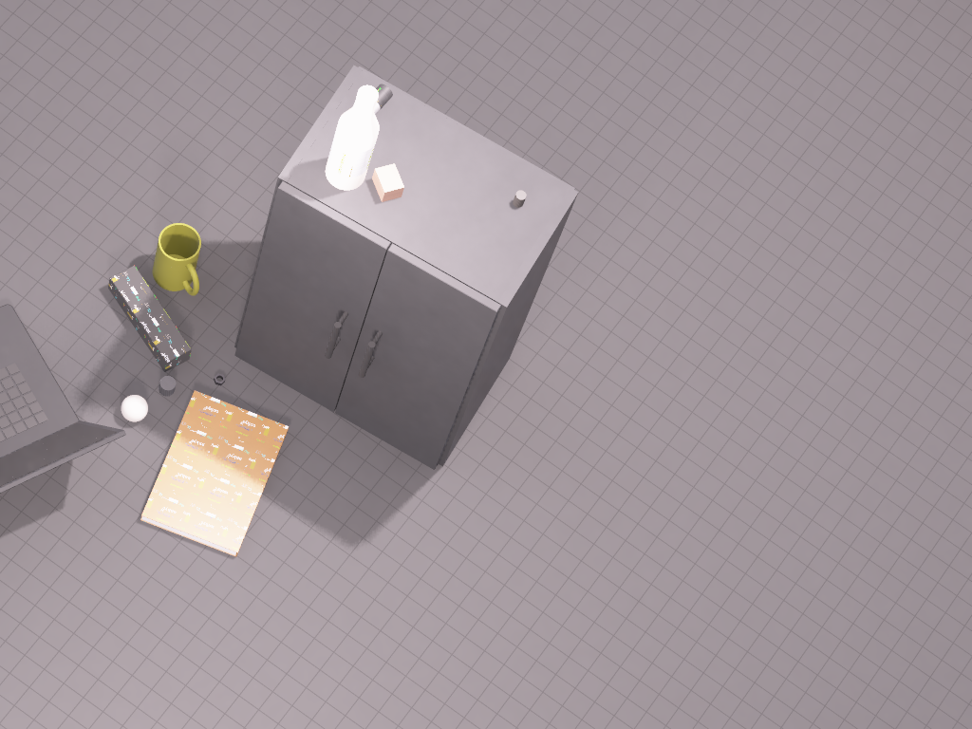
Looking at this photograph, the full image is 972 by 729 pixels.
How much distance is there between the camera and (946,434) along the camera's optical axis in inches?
232.80

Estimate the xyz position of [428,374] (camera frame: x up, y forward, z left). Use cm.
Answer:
(-1.5, 547.1, 8.8)

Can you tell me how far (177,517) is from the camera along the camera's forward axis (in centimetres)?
558.6

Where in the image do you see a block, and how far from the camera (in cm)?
(387, 182), 524.1 cm

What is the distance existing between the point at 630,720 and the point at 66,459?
973 mm

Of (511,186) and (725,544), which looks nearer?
(511,186)

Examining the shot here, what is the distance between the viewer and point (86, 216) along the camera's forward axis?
5.809m

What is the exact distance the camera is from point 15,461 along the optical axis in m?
5.507

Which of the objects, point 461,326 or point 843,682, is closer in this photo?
point 461,326

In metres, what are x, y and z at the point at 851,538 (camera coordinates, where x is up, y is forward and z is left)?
(-0.283, 5.798, -0.594)

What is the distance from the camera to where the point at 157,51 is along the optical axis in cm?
596.6

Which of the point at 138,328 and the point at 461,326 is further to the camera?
the point at 138,328

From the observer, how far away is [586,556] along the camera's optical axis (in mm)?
5701

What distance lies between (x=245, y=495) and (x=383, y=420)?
0.823ft

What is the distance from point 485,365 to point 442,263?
259 millimetres

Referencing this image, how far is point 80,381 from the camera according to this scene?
5680 millimetres

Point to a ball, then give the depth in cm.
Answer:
(134, 408), 563.1 cm

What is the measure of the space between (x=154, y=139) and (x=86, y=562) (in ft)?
2.512

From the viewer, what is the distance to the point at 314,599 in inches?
219.97
